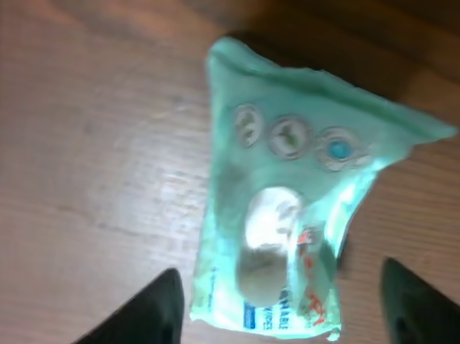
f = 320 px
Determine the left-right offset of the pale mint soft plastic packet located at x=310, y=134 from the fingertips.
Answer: 1.2 cm to the right
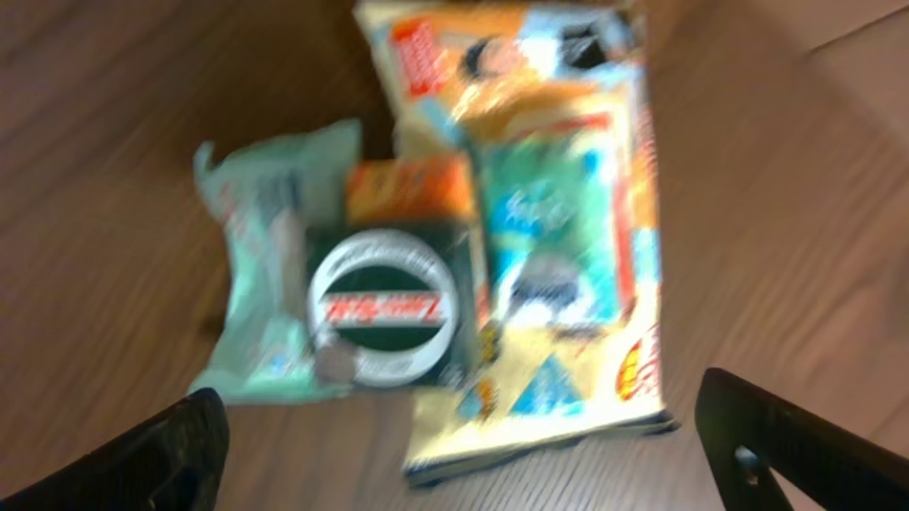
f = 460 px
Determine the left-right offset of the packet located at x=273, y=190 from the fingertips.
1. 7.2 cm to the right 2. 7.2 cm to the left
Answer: 2
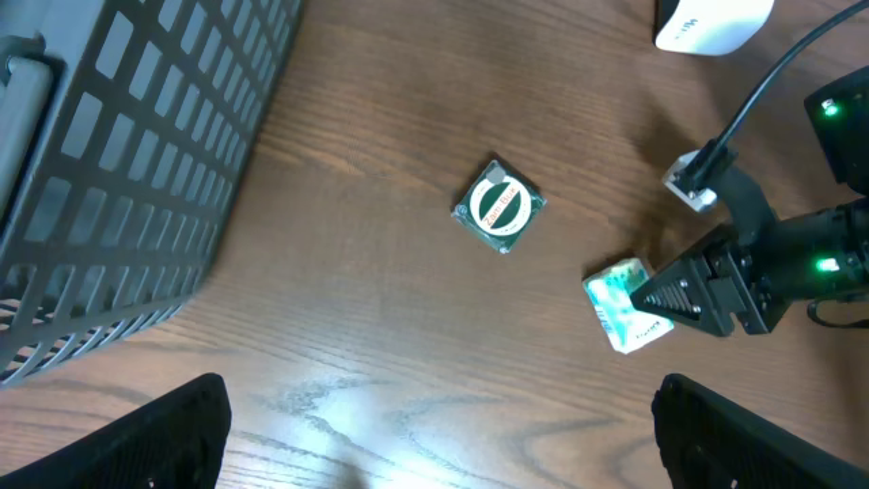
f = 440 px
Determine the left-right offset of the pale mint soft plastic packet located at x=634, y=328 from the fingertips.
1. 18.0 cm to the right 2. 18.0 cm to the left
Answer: 1
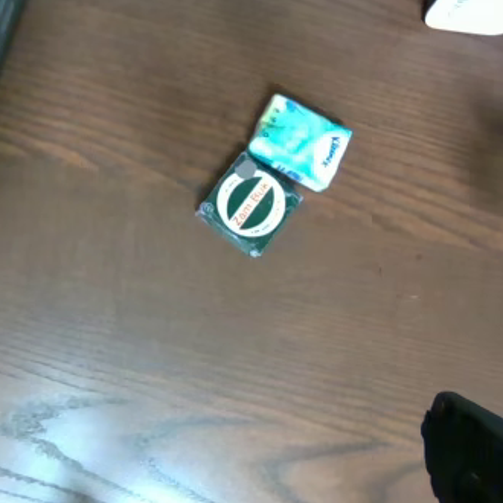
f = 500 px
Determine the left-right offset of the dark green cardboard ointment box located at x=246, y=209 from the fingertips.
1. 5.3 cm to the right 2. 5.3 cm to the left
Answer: 1
